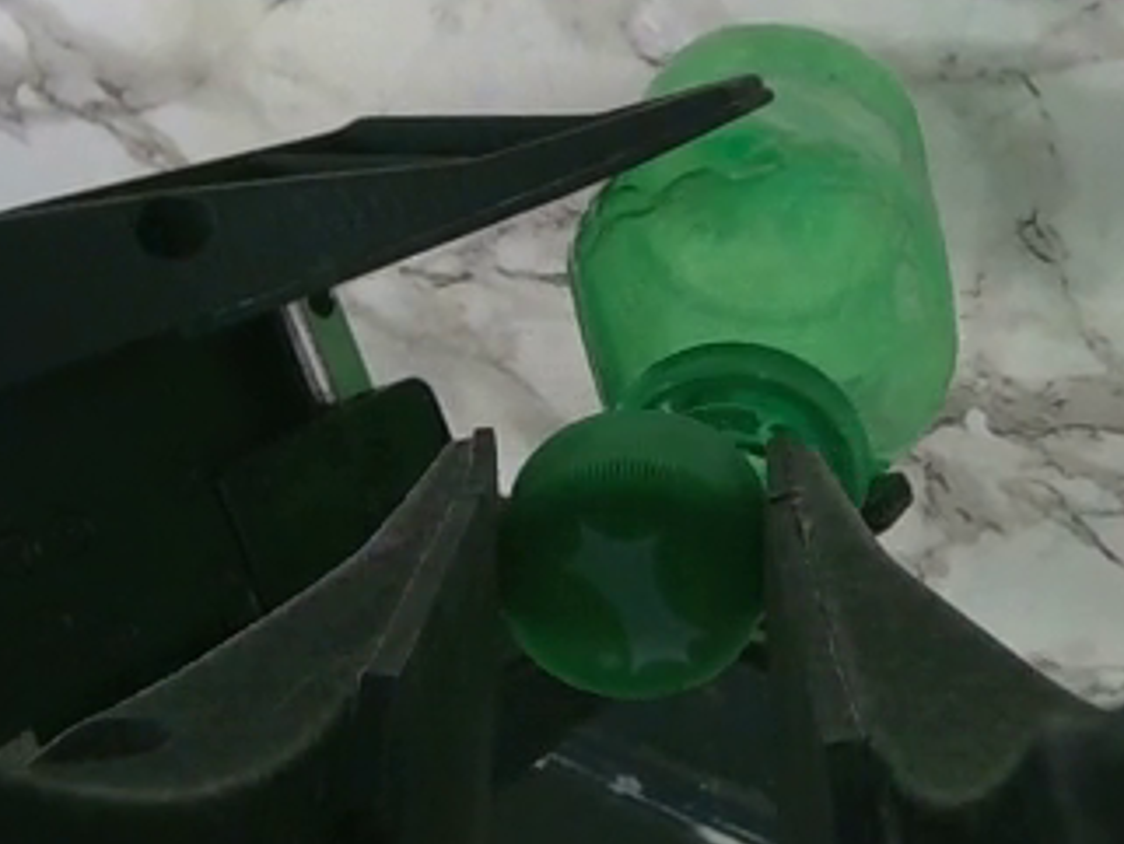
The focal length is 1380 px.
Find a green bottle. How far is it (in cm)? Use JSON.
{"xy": [758, 274], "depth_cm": 19.1}
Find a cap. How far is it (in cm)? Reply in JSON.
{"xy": [635, 513], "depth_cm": 14.0}
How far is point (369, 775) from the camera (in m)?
0.072
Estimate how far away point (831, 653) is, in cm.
8.7
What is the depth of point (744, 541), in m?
0.142
